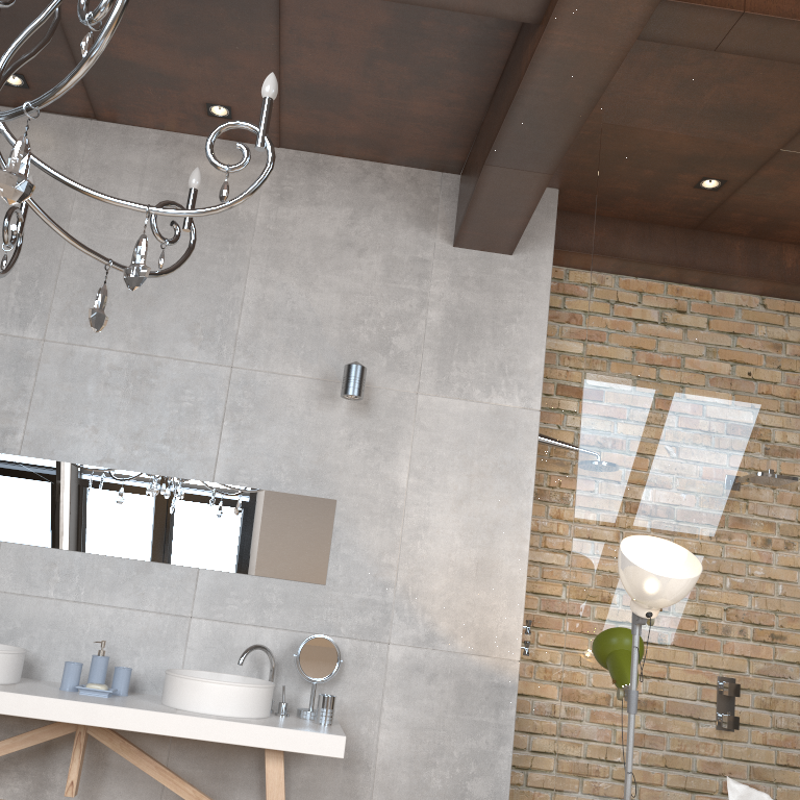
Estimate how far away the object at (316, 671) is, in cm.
386.2
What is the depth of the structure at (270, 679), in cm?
383.1
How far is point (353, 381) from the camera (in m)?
4.11
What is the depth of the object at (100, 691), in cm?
361.7
